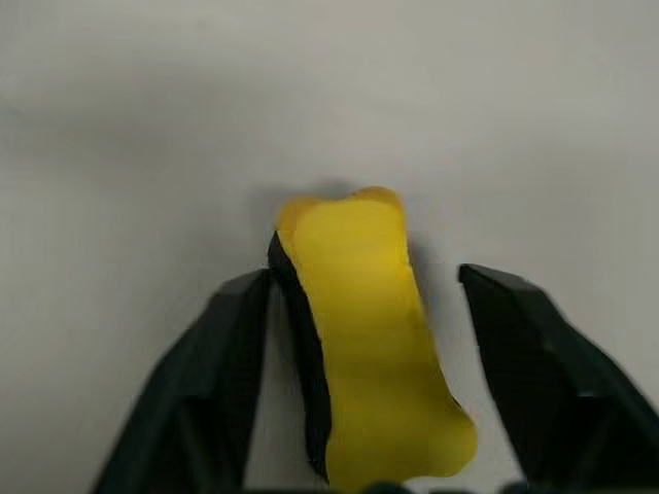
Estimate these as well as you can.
Question: Tell me how far into the scene the surface at 150,272 sits, measured from the camera. In centimetres, please.
Answer: about 11.4 centimeters

Question: The surface at 305,217 or the surface at 322,186, farther from camera?
Answer: the surface at 322,186

Question: What's the range from the camera to the surface at 84,304, in centimetres?
Answer: about 10.9 centimeters

Question: Which has the larger distance to the camera, the surface at 285,169 or the surface at 303,276?
Answer: the surface at 285,169

Question: How far from the camera would you say the surface at 508,288 is, in centimetres?
Answer: about 8.2 centimeters

